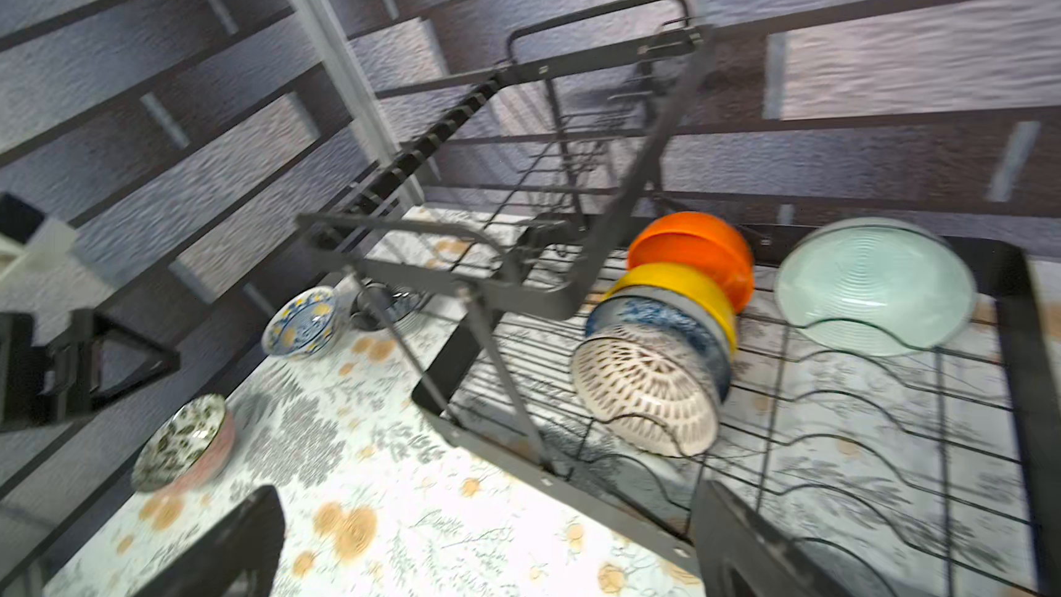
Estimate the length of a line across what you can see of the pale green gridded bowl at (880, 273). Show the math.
Real span ≈ 10.7 cm
Edges: (864, 354), (889, 219)
Apparent span = √((889 − 864)² + (354 − 219)²) = 137 px
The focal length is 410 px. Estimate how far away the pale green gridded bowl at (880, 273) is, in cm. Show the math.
Distance from the camera = focal length × real span ÷ apparent span = 410 × 10.7 ÷ 137 = 32.0 cm
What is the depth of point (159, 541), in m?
0.474
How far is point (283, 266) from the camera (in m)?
0.710
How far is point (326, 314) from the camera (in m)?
0.641
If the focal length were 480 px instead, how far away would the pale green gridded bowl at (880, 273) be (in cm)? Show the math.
Distance from the camera = focal length × real span ÷ apparent span = 480 × 10.7 ÷ 137 = 37.5 cm
